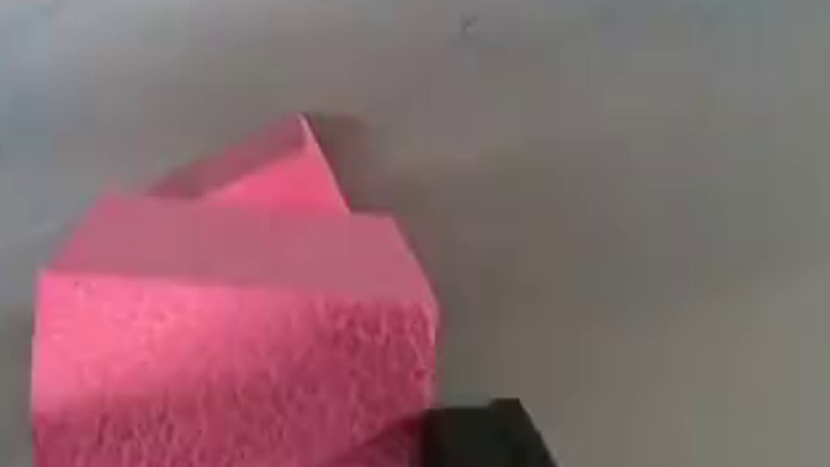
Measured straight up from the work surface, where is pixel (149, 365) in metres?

About 0.123 meters

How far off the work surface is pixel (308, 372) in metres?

About 0.125 meters

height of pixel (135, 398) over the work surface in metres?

About 0.124 meters

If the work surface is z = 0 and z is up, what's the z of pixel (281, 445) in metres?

About 0.126 meters

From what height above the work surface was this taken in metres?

About 0.266 meters

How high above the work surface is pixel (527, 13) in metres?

About 0.000 meters

